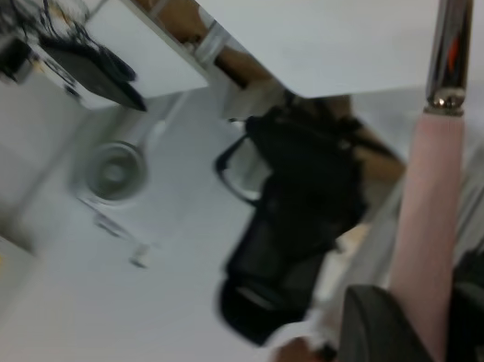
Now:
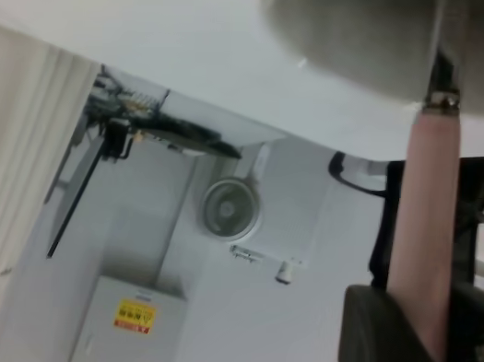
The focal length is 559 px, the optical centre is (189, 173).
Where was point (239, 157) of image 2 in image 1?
[145, 110]
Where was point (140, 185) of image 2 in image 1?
[22, 126]
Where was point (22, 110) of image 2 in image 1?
out of view
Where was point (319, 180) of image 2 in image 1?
[201, 171]
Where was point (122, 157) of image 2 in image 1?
[15, 79]
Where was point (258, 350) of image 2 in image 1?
[91, 323]
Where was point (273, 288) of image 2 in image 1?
[125, 268]
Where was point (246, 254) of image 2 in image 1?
[109, 227]
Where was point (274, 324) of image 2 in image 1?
[114, 301]
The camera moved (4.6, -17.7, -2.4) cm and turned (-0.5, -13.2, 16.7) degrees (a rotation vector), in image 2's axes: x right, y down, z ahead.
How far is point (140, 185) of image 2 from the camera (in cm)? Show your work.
Same point in image 1: (22, 126)
Lens distortion: small
With the camera's turn undone = (22, 126) rotated by (0.5, 13.2, -16.7) degrees = (147, 153)
Disparity in y = 153 − 185 = -32 px
Pixels from centre = 153 − 173 = -20 px
Depth = (focal length × move down − pixels from centre × move ahead) / disparity = (559 × (-17.7) − (-20) × (-2.4)) / (-32) = (-9894.3 − 48) / (-32) = -9942.3 / (-32) = 310.7 cm
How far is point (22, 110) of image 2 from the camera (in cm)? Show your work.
Same point in image 1: out of view, so can't triangulate
Depth ≈ 73.3 cm
